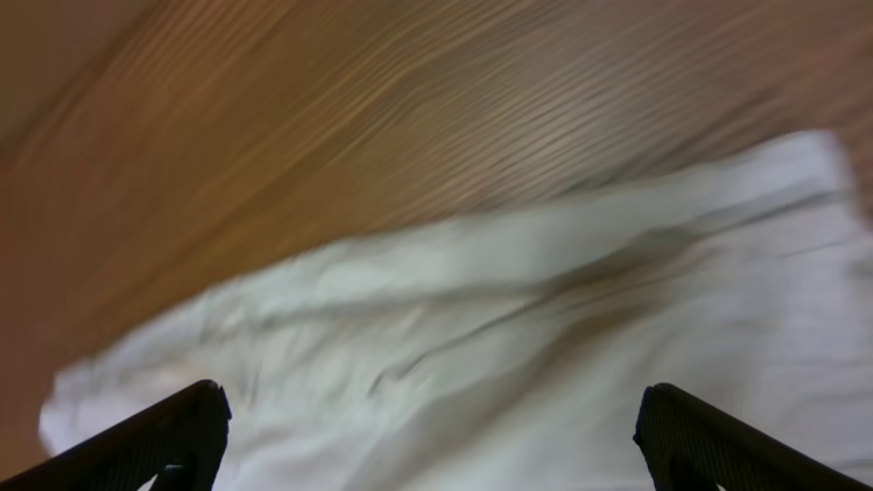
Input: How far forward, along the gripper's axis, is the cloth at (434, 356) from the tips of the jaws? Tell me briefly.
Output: Roughly 5 inches.
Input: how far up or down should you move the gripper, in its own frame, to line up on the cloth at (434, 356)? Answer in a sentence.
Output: Move 4 inches down.
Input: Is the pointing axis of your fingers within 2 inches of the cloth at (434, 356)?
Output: No
